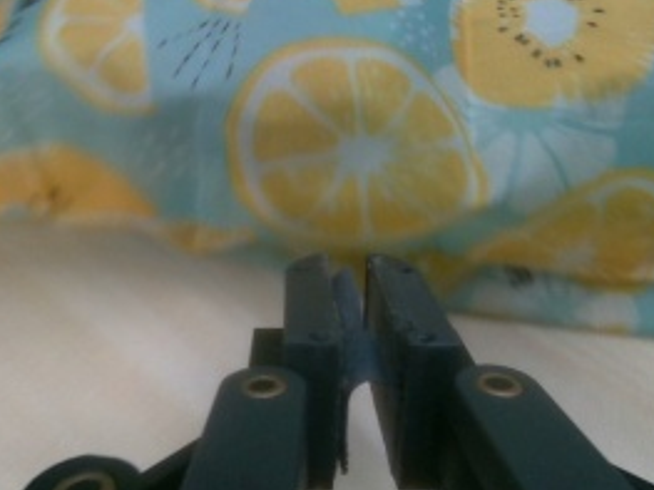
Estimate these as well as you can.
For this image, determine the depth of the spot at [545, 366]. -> Roughly 131 mm.
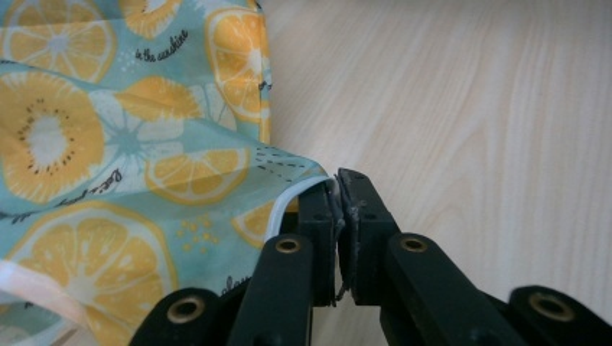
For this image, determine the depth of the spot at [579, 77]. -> Roughly 181 mm.
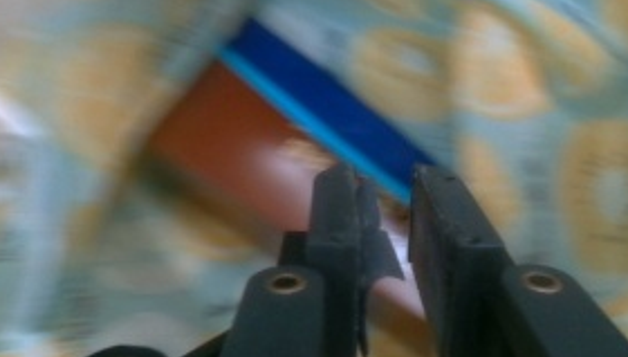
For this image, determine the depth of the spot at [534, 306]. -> Roughly 64 mm.
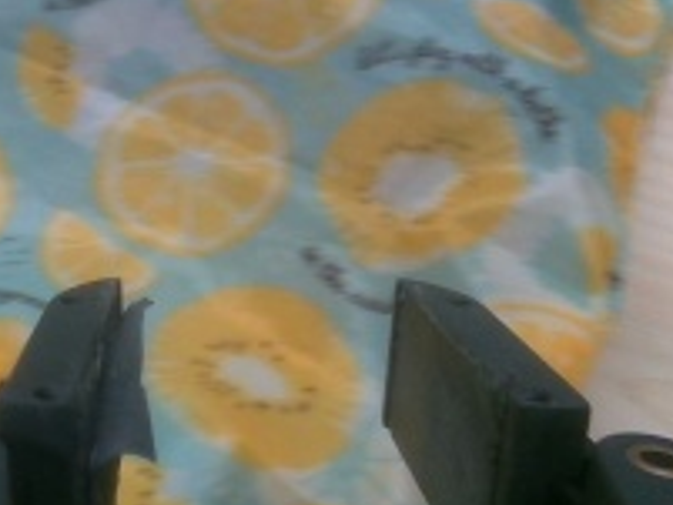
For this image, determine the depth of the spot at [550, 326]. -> Roughly 186 mm.
